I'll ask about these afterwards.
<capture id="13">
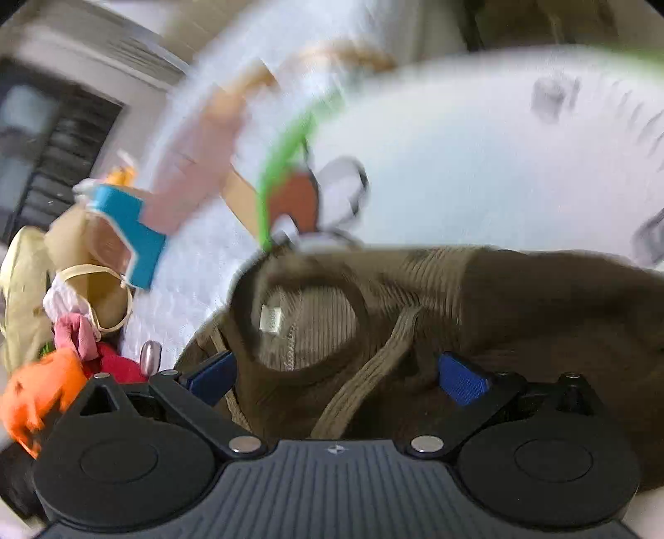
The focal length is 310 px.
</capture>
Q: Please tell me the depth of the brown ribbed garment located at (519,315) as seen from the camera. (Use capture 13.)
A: Roughly 11 centimetres.
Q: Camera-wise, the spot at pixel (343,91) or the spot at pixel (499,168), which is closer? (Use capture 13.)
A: The spot at pixel (499,168).
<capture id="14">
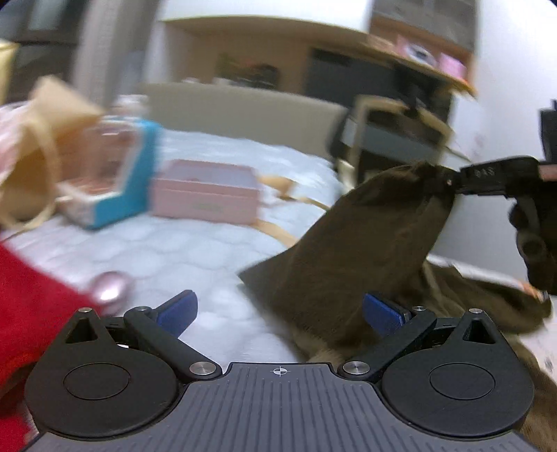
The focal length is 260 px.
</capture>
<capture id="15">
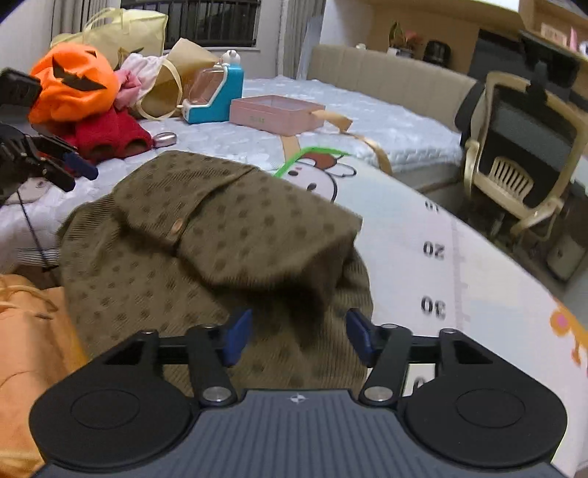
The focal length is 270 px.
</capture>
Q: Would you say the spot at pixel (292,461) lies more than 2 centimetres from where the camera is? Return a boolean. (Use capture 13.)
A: True
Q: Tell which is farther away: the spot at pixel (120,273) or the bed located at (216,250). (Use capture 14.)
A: The bed located at (216,250).
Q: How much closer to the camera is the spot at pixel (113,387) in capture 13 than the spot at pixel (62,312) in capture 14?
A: 8 centimetres.
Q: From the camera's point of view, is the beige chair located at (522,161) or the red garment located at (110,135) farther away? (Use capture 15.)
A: The beige chair.
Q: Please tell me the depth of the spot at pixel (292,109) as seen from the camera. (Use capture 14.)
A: Roughly 136 centimetres.
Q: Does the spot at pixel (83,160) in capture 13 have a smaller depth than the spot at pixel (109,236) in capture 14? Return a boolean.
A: False
